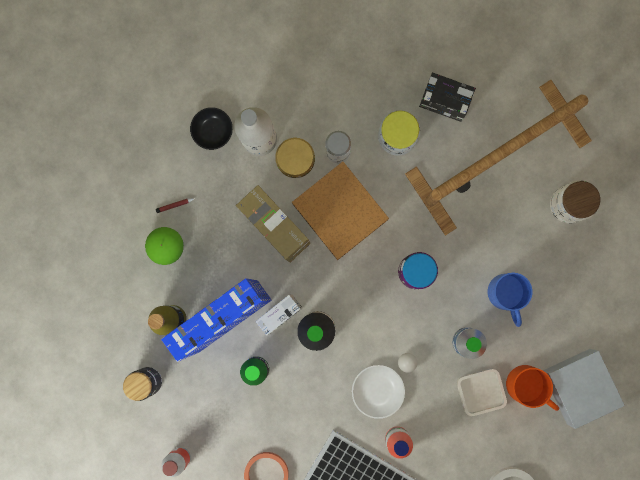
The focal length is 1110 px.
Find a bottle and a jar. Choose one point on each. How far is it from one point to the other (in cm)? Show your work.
Bottle: pixel (255, 131), depth ~ 220.1 cm
Jar: pixel (418, 270), depth ~ 228.2 cm
Difference across the image ~ 43.0 cm
Depth difference = 228.2 - 220.1 = 8.1 cm
Straight-line distance = sqrt(difference across the image**2 + depth difference**2) = sqrt(43.0**2 + 8.1**2) = 43.8 cm
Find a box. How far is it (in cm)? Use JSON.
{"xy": [216, 319], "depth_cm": 208.8}
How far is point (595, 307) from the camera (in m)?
2.40
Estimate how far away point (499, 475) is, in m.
2.36
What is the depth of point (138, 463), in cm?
240.1
